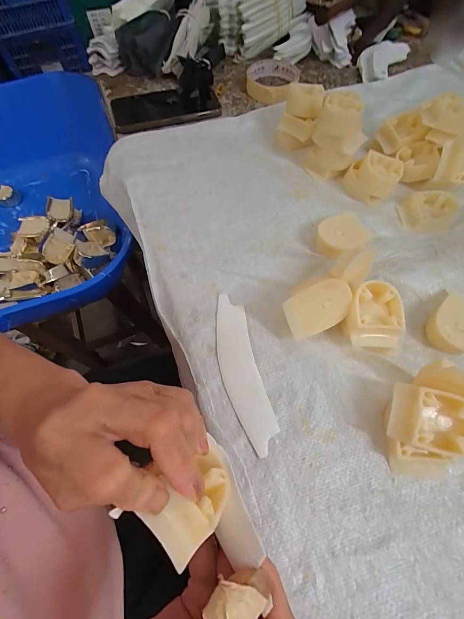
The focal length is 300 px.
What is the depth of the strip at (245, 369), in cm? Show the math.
Edges: (218, 295), (266, 456)
Real size ≈ 16.4 cm
Size in the image = √((266 − 218)² + (456 − 295)²) = 168 px
Distance = focal length × real size / size in the image = 300 × 16.4 / 168 = 29.3 cm
